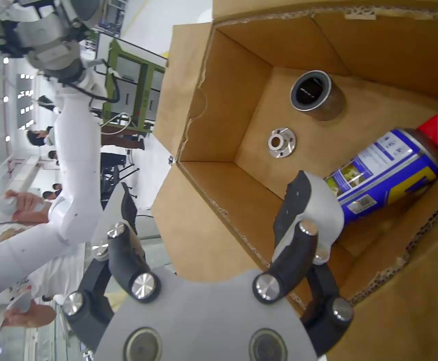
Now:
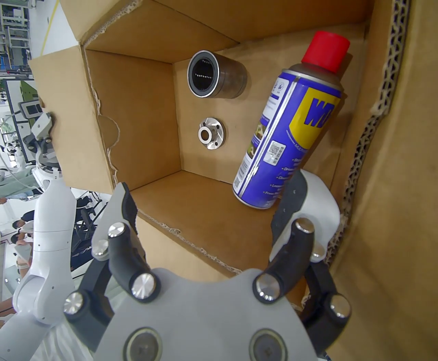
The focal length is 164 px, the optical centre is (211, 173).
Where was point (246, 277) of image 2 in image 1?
on the gripper
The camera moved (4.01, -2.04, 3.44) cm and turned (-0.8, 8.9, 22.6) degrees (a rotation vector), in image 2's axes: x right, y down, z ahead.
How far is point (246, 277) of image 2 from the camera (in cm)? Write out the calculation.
In image 1: it moves with the camera, so can't triangulate
Estimated depth ≈ 6.1 cm
